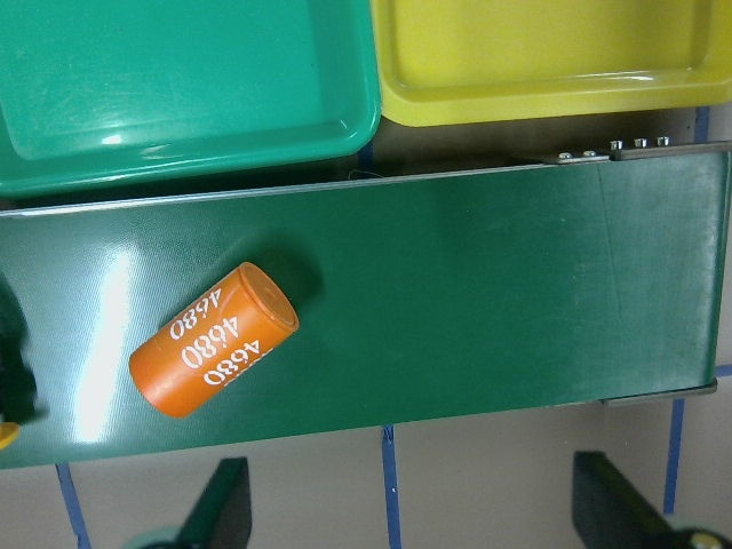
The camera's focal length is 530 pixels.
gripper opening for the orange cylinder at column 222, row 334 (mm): 44
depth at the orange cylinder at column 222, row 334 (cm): 26.5
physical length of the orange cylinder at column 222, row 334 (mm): 89
